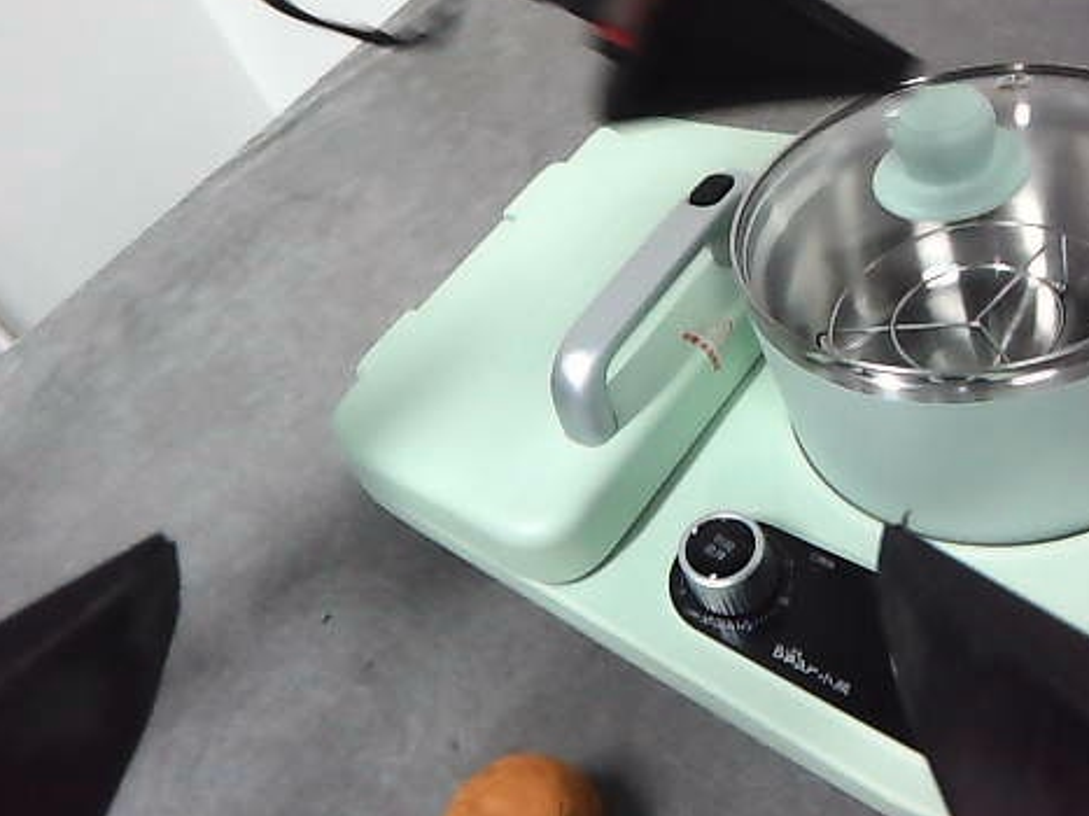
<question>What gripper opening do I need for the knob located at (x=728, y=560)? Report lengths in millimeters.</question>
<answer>34mm.</answer>
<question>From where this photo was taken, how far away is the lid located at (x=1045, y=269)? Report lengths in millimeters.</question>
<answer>394mm.</answer>
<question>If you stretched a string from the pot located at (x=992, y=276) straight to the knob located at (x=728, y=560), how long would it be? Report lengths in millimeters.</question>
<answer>151mm.</answer>
